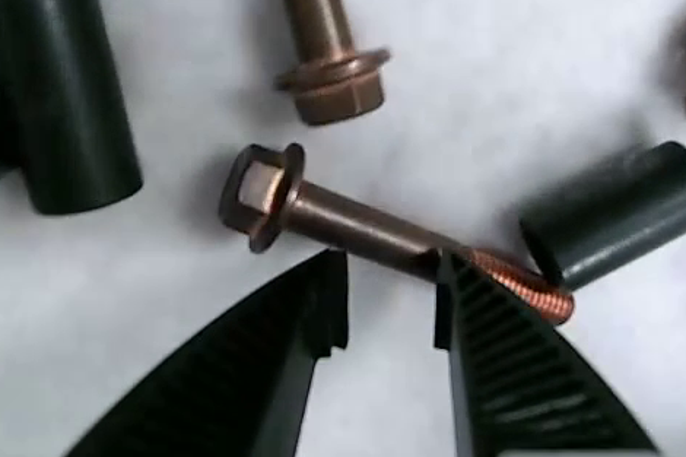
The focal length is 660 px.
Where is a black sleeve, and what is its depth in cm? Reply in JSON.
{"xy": [619, 210], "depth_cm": 12.3}
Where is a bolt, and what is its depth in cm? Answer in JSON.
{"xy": [351, 219], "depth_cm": 12.1}
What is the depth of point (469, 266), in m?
0.121
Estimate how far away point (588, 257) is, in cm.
12.3
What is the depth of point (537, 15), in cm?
12.4
